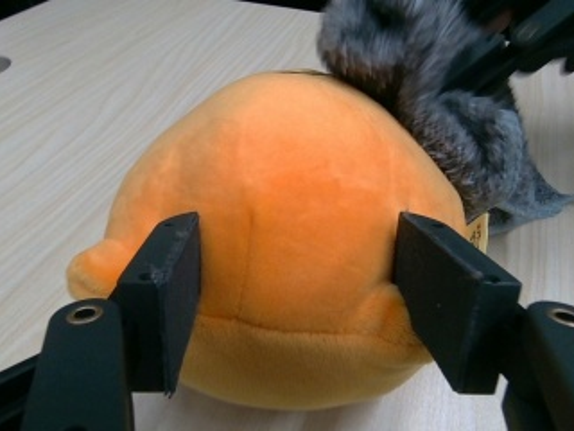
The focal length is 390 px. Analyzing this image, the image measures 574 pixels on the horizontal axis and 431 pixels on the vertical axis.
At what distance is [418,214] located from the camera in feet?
0.319

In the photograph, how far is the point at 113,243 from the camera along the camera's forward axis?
97mm

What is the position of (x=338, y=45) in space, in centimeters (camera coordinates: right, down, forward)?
(1.8, -6.0, 13.9)

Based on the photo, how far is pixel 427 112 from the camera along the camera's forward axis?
14.1 cm

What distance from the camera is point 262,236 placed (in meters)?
0.091

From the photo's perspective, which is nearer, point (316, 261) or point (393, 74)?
point (316, 261)

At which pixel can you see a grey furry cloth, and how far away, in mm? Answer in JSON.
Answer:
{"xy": [442, 117], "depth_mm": 141}

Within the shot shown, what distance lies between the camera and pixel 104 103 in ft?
1.002

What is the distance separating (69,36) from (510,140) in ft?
1.414

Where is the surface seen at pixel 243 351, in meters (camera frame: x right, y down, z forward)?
(-0.011, 0.033, 0.094)

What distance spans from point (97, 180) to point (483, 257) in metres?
0.231

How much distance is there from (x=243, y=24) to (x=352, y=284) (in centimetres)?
39.9

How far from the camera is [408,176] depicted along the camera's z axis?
102 mm

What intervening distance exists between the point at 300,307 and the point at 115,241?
5.0 cm

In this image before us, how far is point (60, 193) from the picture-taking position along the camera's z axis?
0.765 feet

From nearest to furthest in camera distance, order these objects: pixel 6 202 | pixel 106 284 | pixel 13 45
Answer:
pixel 106 284 < pixel 6 202 < pixel 13 45

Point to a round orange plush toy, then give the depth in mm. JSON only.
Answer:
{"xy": [287, 180], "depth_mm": 93}

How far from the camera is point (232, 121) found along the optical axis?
100mm
